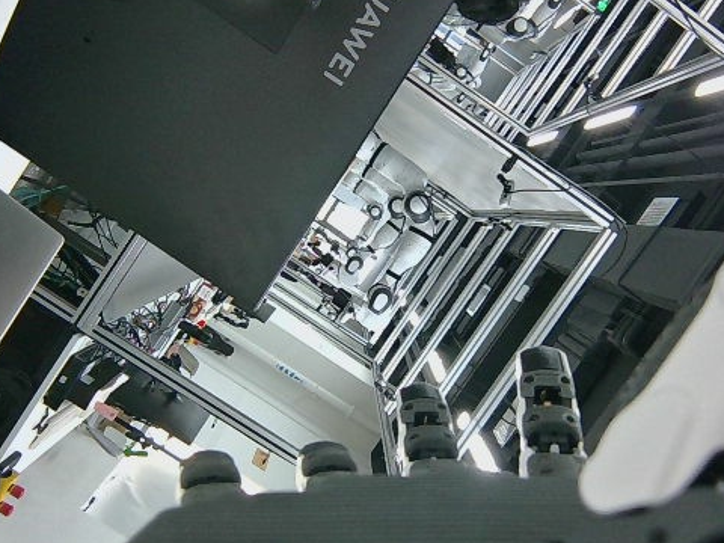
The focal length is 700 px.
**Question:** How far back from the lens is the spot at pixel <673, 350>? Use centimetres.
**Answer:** The camera is 8.8 cm from the spot at pixel <673, 350>.

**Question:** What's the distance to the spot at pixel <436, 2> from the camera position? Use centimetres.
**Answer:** About 56.8 cm from the camera.

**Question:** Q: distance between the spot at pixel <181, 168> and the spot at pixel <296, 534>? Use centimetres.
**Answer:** They're about 55.2 cm apart.

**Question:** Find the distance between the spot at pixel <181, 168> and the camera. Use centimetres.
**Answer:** It's 61.5 cm away.

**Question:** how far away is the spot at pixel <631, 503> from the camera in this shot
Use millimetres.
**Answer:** It's roughly 83 mm from the lens.

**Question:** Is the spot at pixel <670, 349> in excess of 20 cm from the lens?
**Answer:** no

